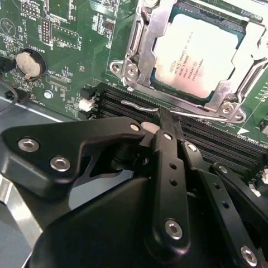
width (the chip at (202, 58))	1.9 in
